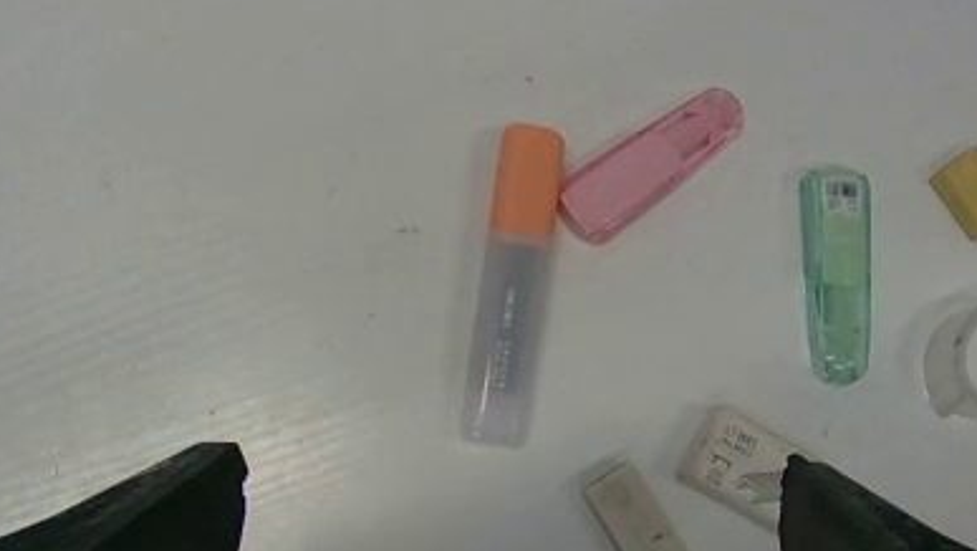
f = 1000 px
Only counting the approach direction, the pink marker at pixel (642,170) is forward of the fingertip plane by 0.210 meters.
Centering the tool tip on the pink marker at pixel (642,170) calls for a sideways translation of 0.041 meters to the right.
